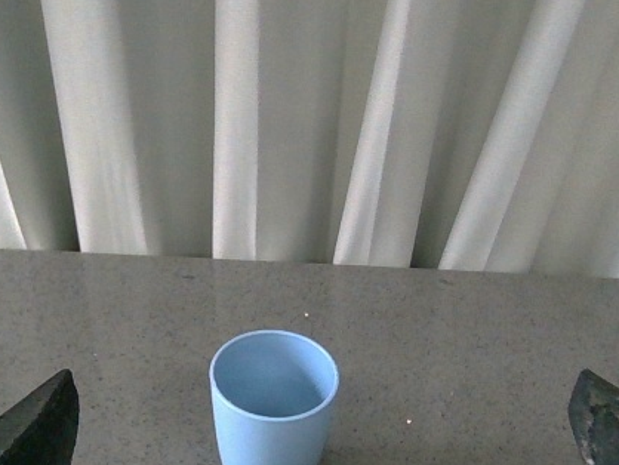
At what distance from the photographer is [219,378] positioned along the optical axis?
370 millimetres

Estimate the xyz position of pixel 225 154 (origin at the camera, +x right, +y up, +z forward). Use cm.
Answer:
(-8.4, 7.7, 59.3)

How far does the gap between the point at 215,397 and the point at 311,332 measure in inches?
9.04

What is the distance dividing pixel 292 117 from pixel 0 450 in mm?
536

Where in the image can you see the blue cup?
[274, 419]

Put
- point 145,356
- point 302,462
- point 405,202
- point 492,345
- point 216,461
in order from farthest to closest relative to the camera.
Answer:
1. point 405,202
2. point 492,345
3. point 145,356
4. point 216,461
5. point 302,462

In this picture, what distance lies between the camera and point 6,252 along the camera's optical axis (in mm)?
649

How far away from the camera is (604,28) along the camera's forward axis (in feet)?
1.794

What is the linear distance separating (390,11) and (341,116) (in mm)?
125

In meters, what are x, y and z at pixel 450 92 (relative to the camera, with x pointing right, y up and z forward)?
(0.134, 0.133, 0.585)

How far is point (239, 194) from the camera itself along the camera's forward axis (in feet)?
2.023

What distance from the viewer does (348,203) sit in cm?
63.6

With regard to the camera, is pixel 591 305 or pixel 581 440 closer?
pixel 581 440

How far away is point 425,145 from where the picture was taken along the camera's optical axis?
59.5 cm

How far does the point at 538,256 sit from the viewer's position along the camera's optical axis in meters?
0.692

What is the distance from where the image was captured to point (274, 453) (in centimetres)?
33.9

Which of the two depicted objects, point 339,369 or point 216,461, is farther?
point 339,369

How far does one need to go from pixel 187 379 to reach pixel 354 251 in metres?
0.253
